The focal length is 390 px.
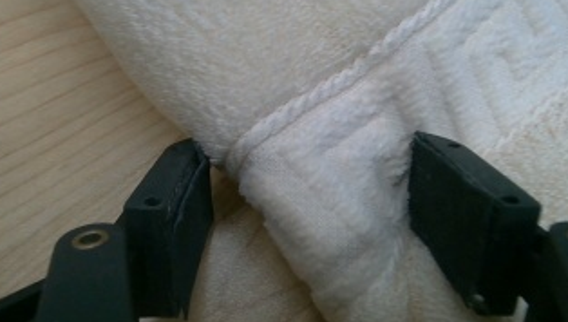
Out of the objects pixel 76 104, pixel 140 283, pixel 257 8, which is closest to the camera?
pixel 140 283

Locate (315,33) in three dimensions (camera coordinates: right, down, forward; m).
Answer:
(0.008, -0.031, 0.095)

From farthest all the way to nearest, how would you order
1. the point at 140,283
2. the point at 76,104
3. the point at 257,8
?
the point at 76,104 > the point at 257,8 > the point at 140,283

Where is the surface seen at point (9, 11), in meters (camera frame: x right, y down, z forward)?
(-0.095, -0.052, 0.129)

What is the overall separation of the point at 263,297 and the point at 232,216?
2.3 cm

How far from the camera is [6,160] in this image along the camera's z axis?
0.353ft

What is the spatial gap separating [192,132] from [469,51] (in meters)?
0.082

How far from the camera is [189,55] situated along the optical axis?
85mm

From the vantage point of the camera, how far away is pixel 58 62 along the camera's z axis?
12.4cm

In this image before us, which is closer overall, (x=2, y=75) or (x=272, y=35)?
(x=272, y=35)

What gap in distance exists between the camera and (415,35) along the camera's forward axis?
0.345 feet

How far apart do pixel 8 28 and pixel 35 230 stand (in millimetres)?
73

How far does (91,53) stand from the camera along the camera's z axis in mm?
127

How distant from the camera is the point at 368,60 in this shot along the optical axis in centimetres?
9.8

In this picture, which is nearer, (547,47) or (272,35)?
(272,35)

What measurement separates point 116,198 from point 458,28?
109mm

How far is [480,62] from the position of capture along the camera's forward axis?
114 mm

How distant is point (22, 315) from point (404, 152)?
0.084 meters

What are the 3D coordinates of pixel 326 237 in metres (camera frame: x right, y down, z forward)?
(0.009, 0.016, 0.083)

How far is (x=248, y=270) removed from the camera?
0.346 feet

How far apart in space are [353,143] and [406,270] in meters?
0.031

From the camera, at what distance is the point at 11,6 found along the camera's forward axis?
0.130 metres

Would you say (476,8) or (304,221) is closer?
(304,221)
